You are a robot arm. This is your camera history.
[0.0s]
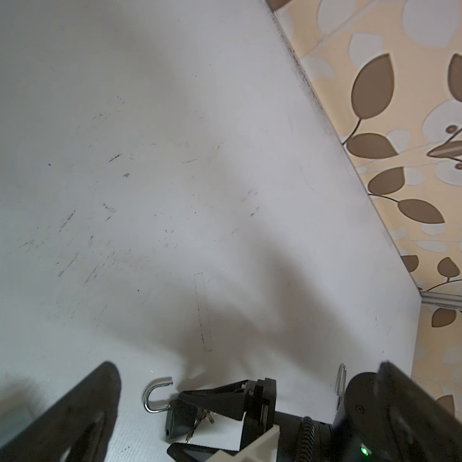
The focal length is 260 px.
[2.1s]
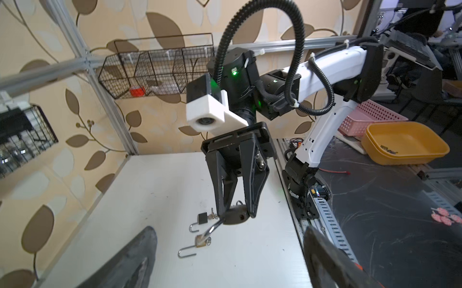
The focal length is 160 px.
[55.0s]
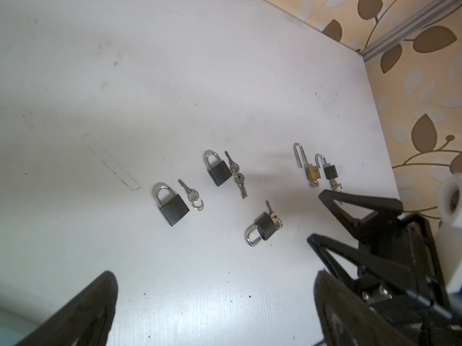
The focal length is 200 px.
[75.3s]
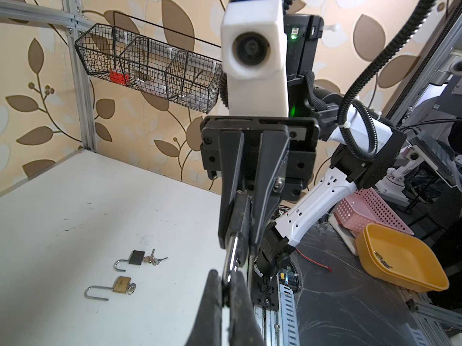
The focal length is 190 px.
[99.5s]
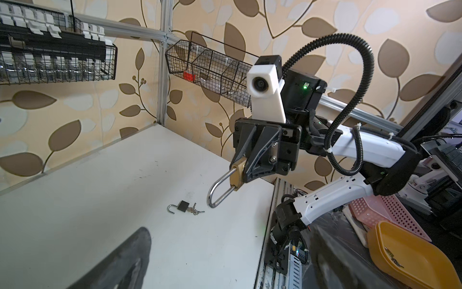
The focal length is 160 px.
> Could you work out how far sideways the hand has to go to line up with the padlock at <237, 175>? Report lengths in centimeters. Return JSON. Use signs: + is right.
{"right_cm": 0.9}
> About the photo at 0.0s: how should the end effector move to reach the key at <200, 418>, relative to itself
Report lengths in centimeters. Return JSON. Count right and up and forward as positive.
{"right_cm": -5.4, "up_cm": -22.6, "forward_cm": 11.4}
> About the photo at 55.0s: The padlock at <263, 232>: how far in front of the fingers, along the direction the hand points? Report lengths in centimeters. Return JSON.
{"result_cm": 18.8}
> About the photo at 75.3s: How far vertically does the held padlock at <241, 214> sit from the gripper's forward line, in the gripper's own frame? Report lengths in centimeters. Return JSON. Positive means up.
{"up_cm": 1.8}
